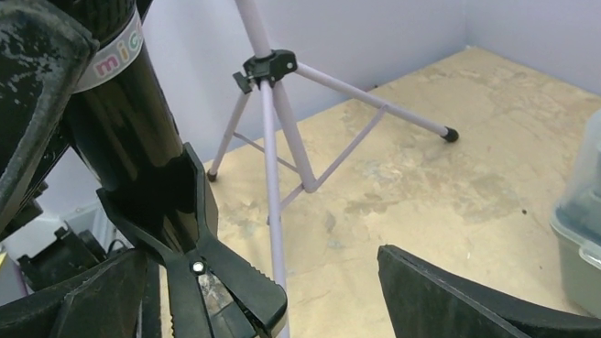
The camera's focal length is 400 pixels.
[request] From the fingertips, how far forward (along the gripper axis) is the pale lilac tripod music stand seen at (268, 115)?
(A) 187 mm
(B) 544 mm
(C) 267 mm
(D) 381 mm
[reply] C
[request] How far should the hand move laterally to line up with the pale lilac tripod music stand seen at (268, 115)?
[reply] 7 mm right
